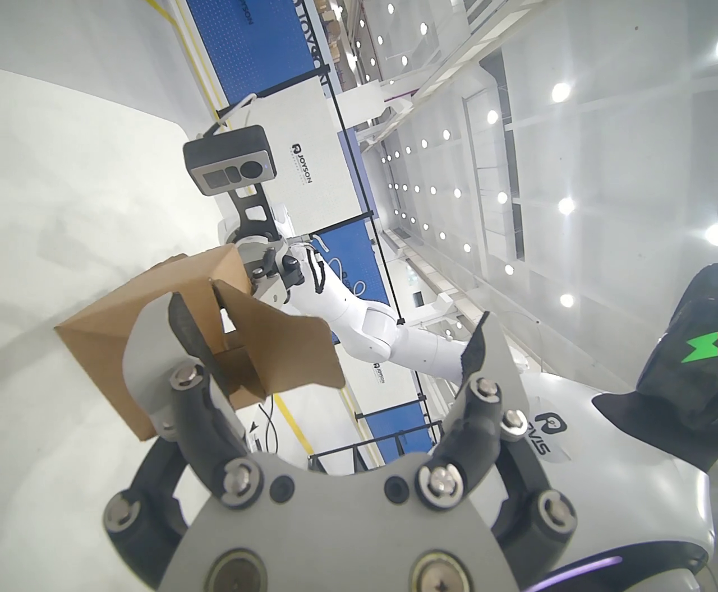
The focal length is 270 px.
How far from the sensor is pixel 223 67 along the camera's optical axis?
7.732 feet

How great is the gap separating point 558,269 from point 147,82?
5.263 m

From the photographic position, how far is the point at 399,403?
3.672 m

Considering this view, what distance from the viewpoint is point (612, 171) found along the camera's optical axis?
113.62 inches

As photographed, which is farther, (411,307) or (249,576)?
(411,307)

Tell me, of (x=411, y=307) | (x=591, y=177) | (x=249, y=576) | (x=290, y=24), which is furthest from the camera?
(x=411, y=307)

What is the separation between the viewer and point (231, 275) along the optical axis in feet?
0.545

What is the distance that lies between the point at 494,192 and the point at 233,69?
443.4 centimetres

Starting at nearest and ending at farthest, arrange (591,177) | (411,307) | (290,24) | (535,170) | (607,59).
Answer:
1. (290,24)
2. (607,59)
3. (591,177)
4. (535,170)
5. (411,307)

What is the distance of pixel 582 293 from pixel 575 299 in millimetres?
156

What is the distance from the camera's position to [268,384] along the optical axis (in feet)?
0.502

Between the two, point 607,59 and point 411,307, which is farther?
point 411,307

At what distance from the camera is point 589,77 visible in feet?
8.915

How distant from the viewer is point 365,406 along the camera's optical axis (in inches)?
146.81

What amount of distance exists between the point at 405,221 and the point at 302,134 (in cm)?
512.7

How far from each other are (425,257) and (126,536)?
292.38 inches

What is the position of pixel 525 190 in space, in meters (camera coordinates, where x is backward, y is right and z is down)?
(-4.135, 2.901, -1.758)

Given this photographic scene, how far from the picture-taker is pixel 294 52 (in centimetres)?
230.3

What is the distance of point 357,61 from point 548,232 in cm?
519.0

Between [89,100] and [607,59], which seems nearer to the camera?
[89,100]

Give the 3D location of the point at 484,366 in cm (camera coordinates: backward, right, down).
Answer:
(-9.1, 4.9, 2.3)

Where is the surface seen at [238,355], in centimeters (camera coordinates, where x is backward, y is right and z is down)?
(-14.6, -5.7, 3.0)

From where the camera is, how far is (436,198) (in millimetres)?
6372
